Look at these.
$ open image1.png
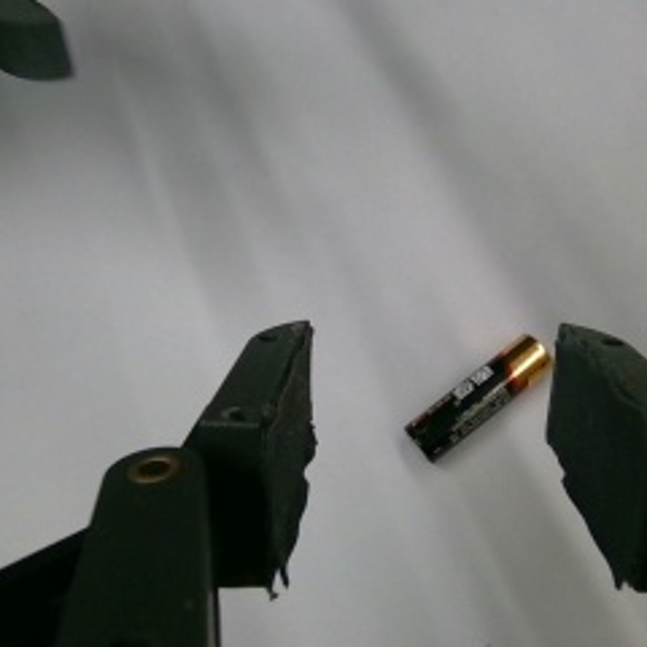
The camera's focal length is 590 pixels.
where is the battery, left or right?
Right.

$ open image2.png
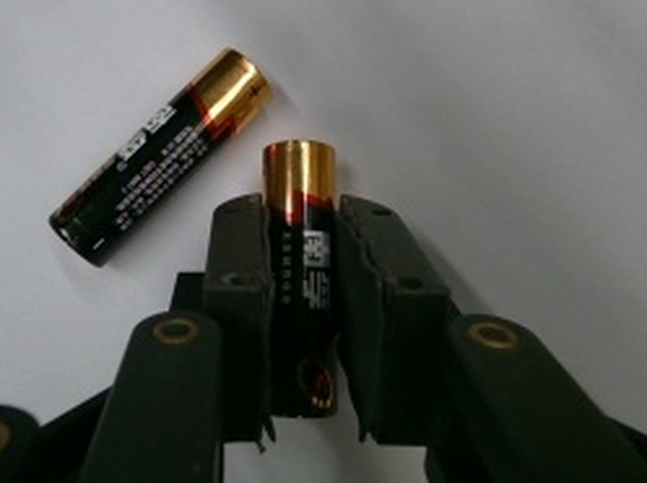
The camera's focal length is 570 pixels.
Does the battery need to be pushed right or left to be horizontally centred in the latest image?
Right.

